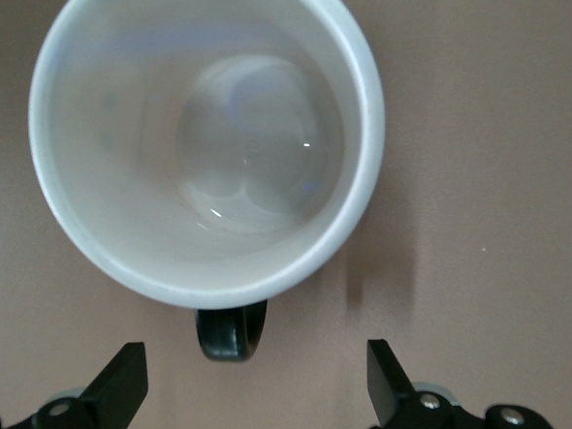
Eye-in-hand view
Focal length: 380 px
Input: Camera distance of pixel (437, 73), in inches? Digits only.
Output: 6.8
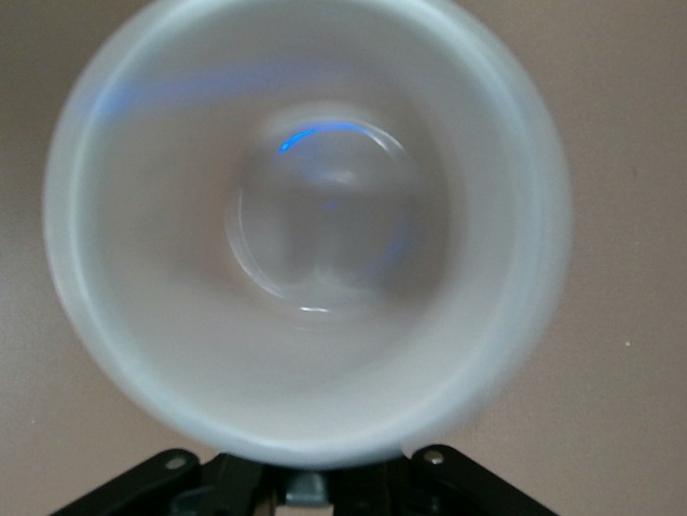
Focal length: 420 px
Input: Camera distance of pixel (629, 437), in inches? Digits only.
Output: 6.3
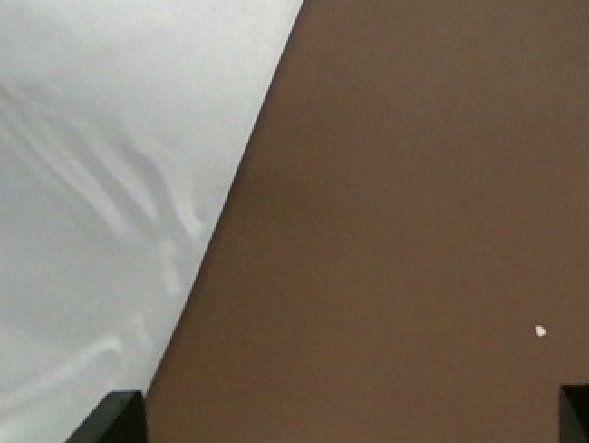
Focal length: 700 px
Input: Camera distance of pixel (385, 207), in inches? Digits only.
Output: 23.5
